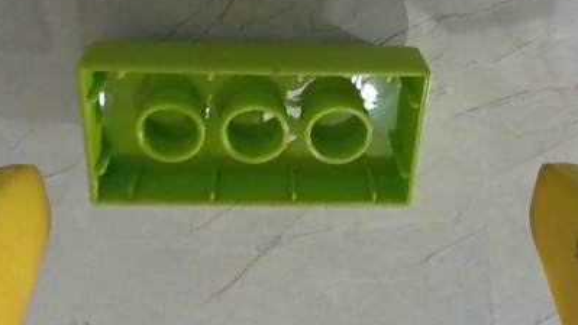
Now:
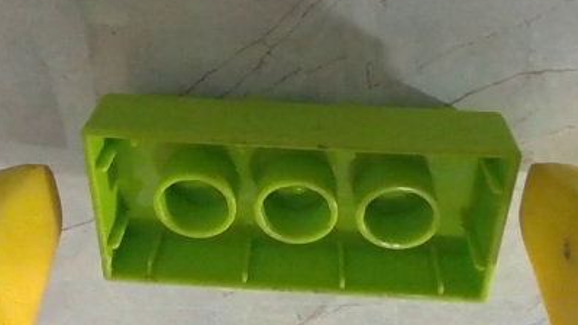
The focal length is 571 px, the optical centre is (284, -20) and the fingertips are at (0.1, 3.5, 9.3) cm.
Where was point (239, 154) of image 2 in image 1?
[206, 83]
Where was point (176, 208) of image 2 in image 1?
[153, 138]
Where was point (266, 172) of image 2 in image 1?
[229, 104]
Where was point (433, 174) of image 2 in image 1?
[367, 101]
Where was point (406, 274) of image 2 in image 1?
[346, 187]
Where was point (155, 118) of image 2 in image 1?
[136, 54]
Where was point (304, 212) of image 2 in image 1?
[261, 141]
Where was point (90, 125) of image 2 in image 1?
[80, 65]
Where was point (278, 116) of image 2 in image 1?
[239, 53]
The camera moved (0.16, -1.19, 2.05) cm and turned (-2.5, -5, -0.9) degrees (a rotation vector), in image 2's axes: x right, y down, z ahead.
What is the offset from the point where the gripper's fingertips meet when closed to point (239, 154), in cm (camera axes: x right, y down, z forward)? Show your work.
In image 1: (206, 83)
Lens distortion: small
Without the rotation = (206, 83) rotated by (2.5, 5, 0.9) degrees = (255, 56)
Disparity in y = 56 - 154 = -98 px
Pixels from centre = 56 - (-20) = 76 px
Depth = (focal length * move down - pixels from centre * move ahead) / disparity = (571 * (-1.19) - 76 * 2.05) / (-98) = (-679.49 - 155.8) / (-98) = -835.29 / (-98) = 8.5 cm
Right of the camera = (x - centre x) * depth / focal length = (239 - 284) * 8.5 / 571 = -0.7 cm
Down from the camera = (y - centre y) * depth / focal length = (154 - (-20)) * 8.5 / 571 = 2.6 cm
Offset = (right, down, depth) - fingertips = (-0.7, 2.6, 8.5) - (0.1, 3.5, 9.3) = (-0.8, -0.9, -0.8) cm
Between the fingers? maybe
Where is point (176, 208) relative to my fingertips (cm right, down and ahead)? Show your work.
In image 1: (153, 138)
Lens distortion: small
Without the rotation = (153, 138) rotated by (2.5, 5, 0.9) degrees = (203, 108)
Disparity in y = 108 - 208 = -100 px
Pixels from centre = 108 - (-20) = 128 px
Depth = (focal length * move down - pixels from centre * move ahead) / disparity = (571 * (-1.19) - 128 * 2.05) / (-100) = (-679.49 - 262.4) / (-100) = -941.89 / (-100) = 9.4 cm
Right of the camera = (x - centre x) * depth / focal length = (176 - 284) * 9.4 / 571 = -1.8 cm
Down from the camera = (y - centre y) * depth / focal length = (208 - (-20)) * 9.4 / 571 = 3.8 cm
Offset = (right, down, depth) - fingertips = (-1.8, 3.8, 9.4) - (0.1, 3.5, 9.3) = (-1.9, 0.3, 0.1) cm
Between the fingers? yes
